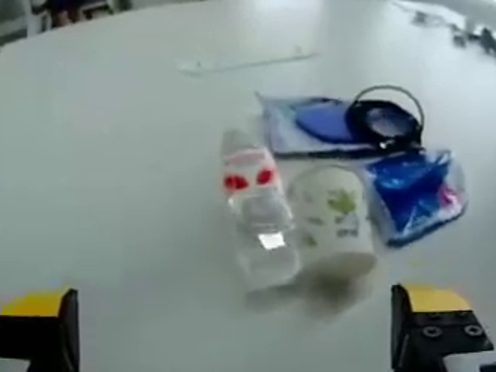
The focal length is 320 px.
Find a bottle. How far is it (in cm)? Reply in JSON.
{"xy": [269, 258], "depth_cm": 23.2}
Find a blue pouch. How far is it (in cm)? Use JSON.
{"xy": [415, 188], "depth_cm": 29.6}
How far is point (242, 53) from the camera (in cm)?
62.3
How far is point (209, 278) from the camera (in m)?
0.249
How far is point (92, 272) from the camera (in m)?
0.248
